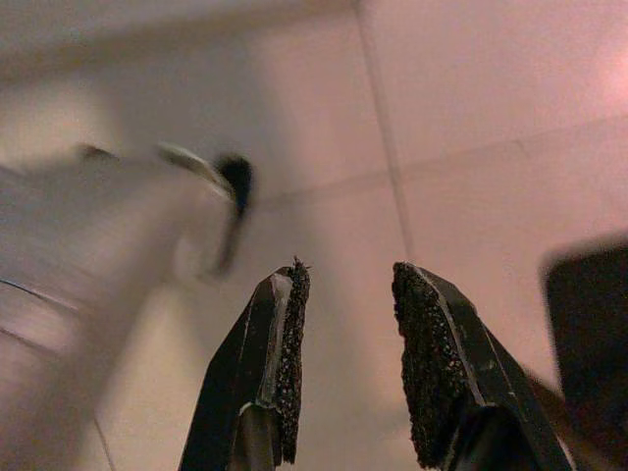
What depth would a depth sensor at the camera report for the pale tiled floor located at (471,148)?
About 66.6cm.
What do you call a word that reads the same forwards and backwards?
It's called a palindrome.
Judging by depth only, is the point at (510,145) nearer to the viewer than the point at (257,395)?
No.
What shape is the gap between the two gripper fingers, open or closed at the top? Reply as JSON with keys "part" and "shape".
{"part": "gap between gripper fingers", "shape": "open at the top"}
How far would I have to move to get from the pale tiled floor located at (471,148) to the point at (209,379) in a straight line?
About 67.5cm.
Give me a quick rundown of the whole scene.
Wrist view looking at a pale, pinkish tiled floor, with two dark, rough-padded gripper fingers at the bottom. A blurry pale shape with a dark end comes in from the left, and a dark rounded-corner object sits at the right edge. Image is soft and motion-blurred in places.
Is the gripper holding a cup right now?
No, no cup there.
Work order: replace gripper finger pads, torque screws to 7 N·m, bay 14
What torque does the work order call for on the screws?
The work order calls for 7 N·m.
